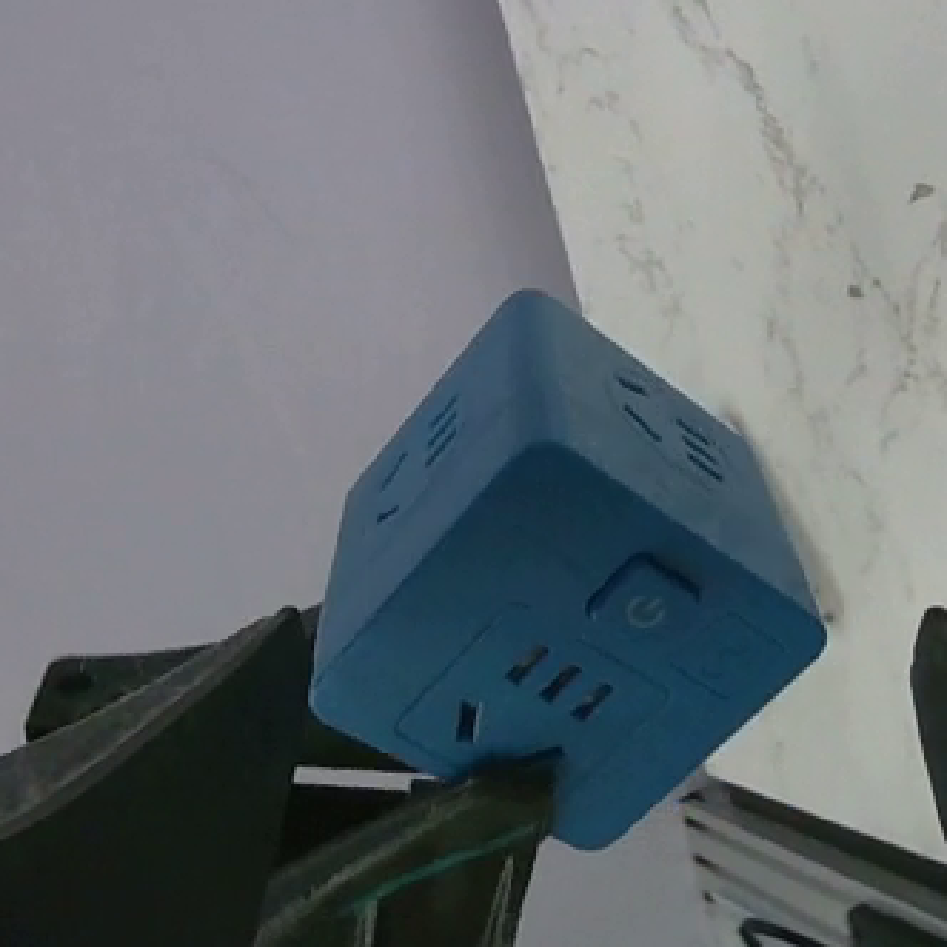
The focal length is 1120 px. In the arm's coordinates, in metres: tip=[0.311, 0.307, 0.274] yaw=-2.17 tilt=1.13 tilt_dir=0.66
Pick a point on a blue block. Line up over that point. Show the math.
Blue block: at (566, 577)
Spot straight below the gripper: (718, 600)
Error right in the image ≈ -0.011 m
Error up in the image ≈ 0.003 m
Image right, in the arm's axes = (cos(yaw), sin(yaw)) = (cos(-2.17), sin(-2.17)) = (-0.564, -0.826)
Image up, in the arm's axes = (-sin(yaw), cos(yaw)) = (0.826, -0.564)
Move = error right * image right + error up * image up = -0.011 * (-0.564, -0.826) + 0.003 * (0.826, -0.564) = (0.009, 0.007) m
Goal = tip + move = (0.311, 0.307) + (0.009, 0.007) = (0.320, 0.314) m
Length of the move = sqrt(0.009^2 + 0.007^2) = 0.011 m
Lined up before the move (within 0.02 m)? 0.011 < 0.02, so yes
